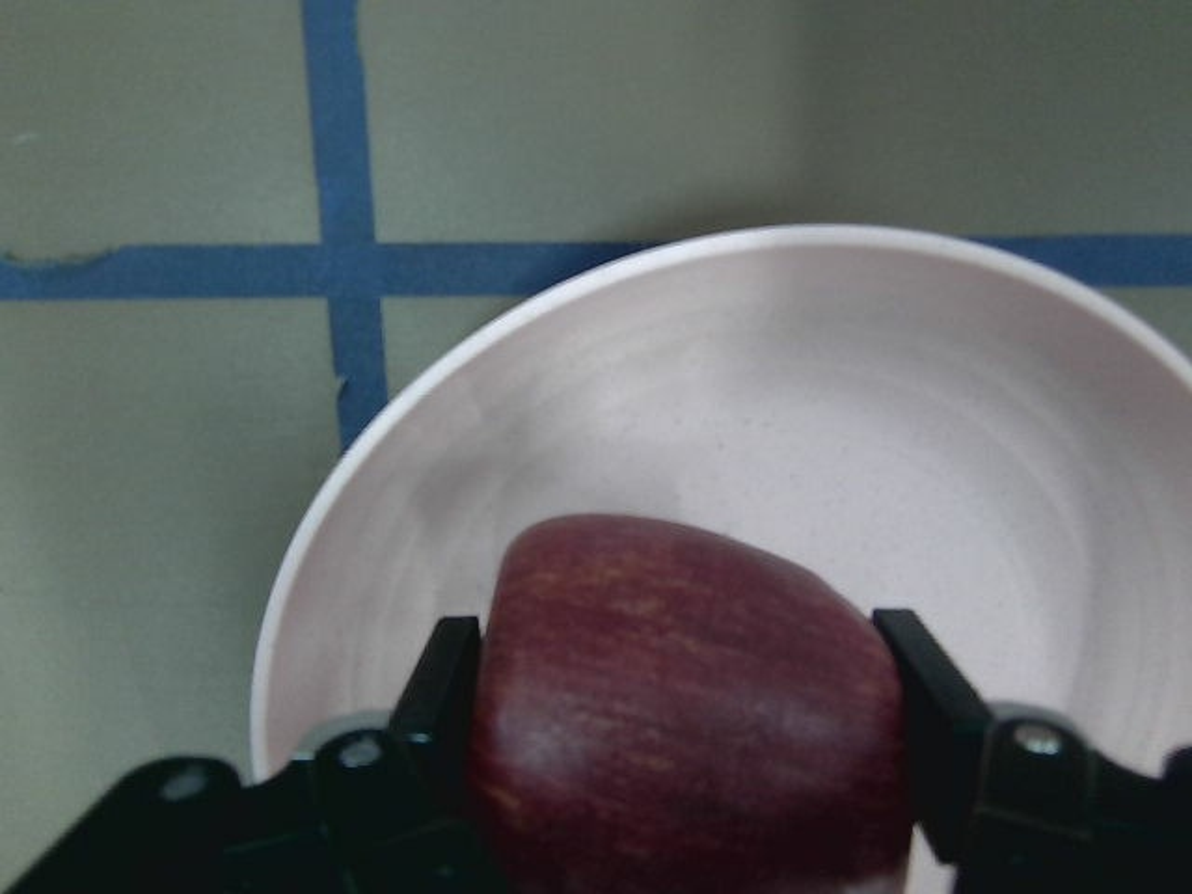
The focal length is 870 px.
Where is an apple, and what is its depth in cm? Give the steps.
Pixel: (690, 716)
Edges: (475, 704), (900, 704)
Size in the image = 900 - 475 = 425 px
True size ≈ 5.8 cm
Distance from the camera = focal length * true size / size in the image = 870 * 5.8 / 425 = 11.9 cm
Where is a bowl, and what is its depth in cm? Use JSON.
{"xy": [913, 414], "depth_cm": 16.7}
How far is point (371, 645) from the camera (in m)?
0.175
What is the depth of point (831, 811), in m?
0.110
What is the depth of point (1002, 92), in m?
0.157
